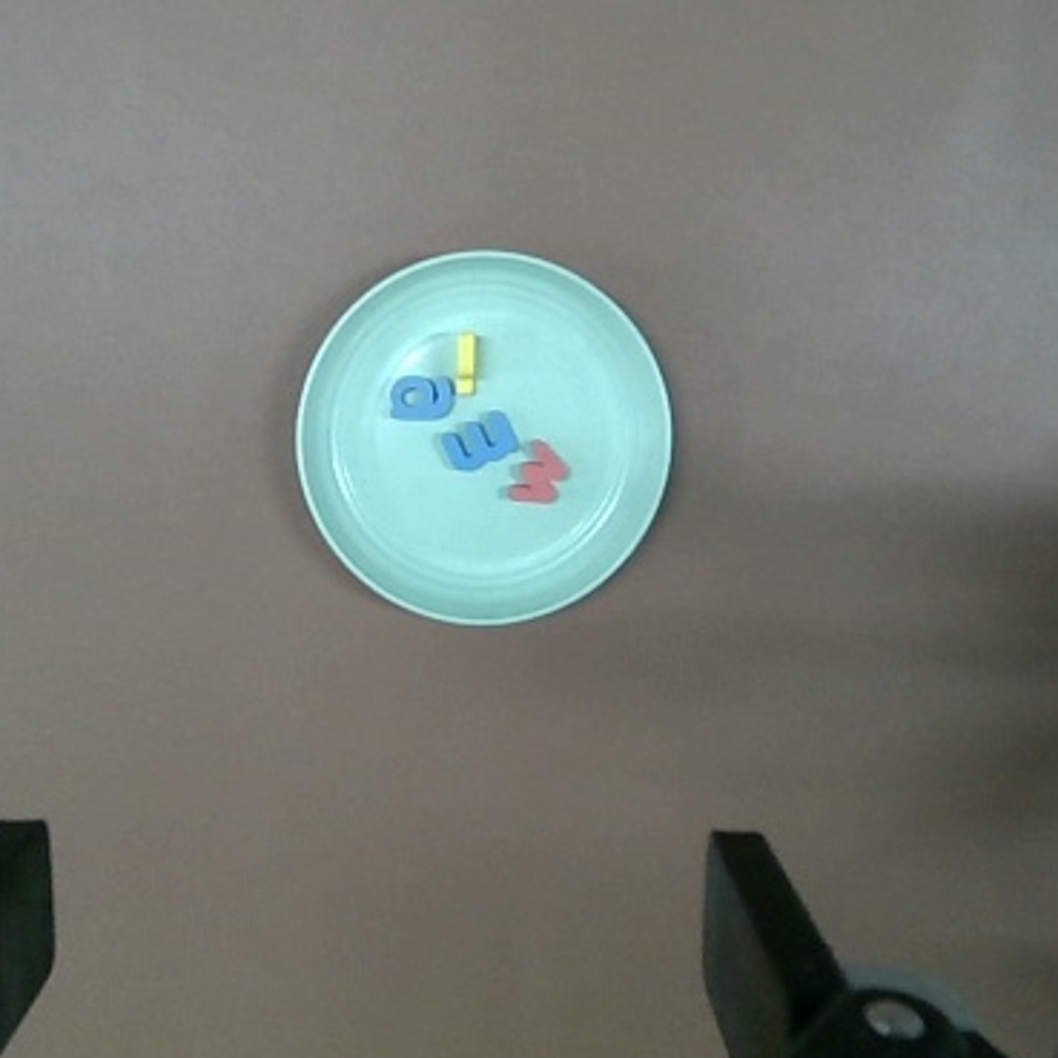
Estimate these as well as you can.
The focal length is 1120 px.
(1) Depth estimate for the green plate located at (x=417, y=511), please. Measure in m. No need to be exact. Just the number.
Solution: 0.62
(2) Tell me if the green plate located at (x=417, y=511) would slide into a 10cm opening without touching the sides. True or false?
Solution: False
